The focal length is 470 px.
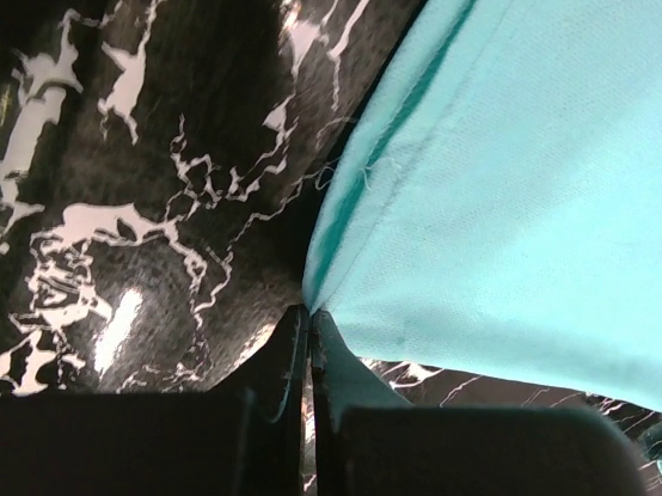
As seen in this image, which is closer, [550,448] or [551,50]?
[550,448]

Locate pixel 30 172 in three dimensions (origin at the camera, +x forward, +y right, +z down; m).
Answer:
(0.113, -0.074, -0.019)

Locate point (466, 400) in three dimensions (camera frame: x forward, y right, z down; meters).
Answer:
(0.231, 0.067, 0.076)

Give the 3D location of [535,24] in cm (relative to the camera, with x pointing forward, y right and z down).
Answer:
(12.2, 5.3, -5.8)

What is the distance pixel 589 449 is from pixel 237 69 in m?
0.10

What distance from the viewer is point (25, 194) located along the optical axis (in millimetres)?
115

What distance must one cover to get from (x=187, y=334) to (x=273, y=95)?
0.284 ft

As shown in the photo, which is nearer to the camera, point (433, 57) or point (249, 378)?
point (249, 378)

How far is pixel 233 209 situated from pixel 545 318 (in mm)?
140

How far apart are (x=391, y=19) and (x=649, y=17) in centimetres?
7.2

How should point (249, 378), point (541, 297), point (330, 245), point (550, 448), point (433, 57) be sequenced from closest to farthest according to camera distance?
point (550, 448), point (249, 378), point (433, 57), point (330, 245), point (541, 297)

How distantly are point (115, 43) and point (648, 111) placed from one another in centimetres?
15.2

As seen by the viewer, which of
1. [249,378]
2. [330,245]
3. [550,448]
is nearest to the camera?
[550,448]

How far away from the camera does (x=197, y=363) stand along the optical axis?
0.17 meters

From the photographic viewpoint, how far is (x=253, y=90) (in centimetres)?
11.5

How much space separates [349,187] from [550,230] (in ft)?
0.26

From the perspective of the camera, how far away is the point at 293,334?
116 mm

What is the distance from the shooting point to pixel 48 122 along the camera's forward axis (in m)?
0.11

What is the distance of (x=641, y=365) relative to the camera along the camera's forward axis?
239 millimetres

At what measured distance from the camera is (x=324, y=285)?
153 millimetres

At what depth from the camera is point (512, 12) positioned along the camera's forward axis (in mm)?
119

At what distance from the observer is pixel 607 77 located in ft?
0.45
